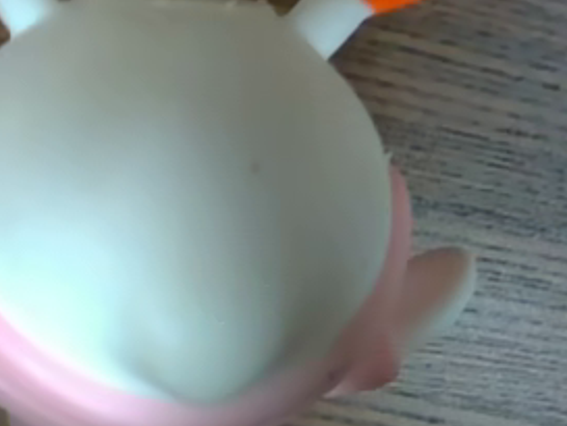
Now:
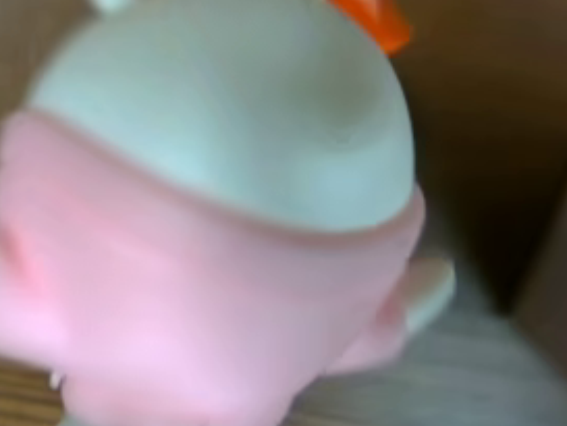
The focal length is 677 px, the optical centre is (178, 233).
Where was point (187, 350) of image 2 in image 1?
moved
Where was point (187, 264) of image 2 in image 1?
moved
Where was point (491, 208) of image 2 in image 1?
out of view
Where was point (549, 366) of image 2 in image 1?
out of view
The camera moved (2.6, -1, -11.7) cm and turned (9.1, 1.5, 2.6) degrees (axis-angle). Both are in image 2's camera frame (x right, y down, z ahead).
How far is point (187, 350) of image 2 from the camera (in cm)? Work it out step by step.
Same point in image 1: it moved, so can't triangulate
Depth ≈ 8.2 cm
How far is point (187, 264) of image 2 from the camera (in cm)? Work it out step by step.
Same point in image 1: it moved, so can't triangulate
Depth ≈ 8.1 cm
